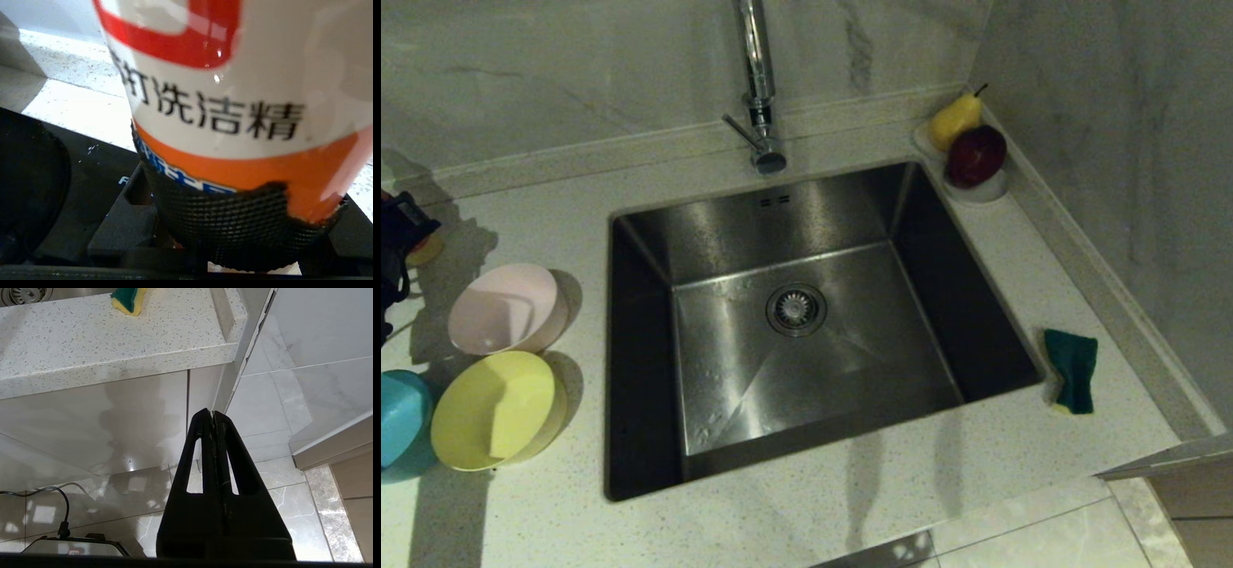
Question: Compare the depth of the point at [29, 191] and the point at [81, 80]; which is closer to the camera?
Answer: The point at [29, 191].

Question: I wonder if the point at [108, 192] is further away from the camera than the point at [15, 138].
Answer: No.

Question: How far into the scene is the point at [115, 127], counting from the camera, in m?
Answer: 0.230 m.

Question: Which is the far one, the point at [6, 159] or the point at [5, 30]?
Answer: The point at [5, 30].

